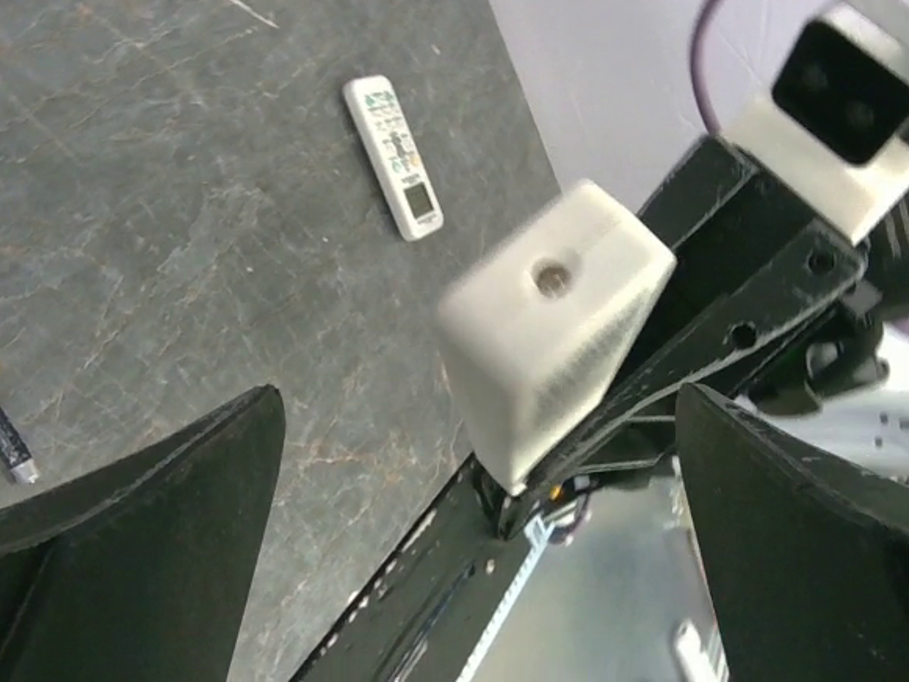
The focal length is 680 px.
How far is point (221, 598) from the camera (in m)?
0.111
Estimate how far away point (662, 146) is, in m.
0.784
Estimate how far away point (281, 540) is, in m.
0.413
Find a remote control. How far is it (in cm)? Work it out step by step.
Location: (394, 157)
Opposite edges: (362, 77), (427, 235)
Size in the image = √((427 − 362)² + (235 − 77)²) = 171 px
Real size ≈ 13.2 cm
Distance from the camera = focal length × real size / size in the image = 680 × 13.2 / 171 = 52.5 cm
